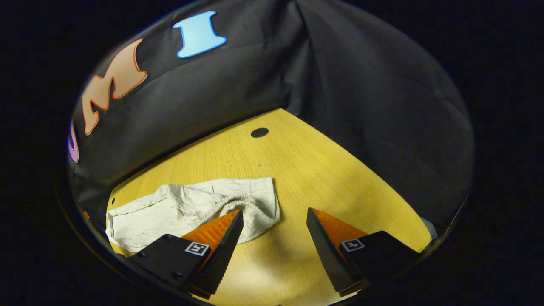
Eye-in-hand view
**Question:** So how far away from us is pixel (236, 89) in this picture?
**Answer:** 399 millimeters

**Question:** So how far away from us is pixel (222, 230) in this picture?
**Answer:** 95 millimeters

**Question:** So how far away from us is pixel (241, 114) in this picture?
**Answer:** 473 millimeters

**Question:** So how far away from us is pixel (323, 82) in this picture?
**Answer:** 484 millimeters

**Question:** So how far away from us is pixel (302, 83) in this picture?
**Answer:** 481 millimeters

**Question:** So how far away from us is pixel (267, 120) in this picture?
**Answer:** 466 millimeters

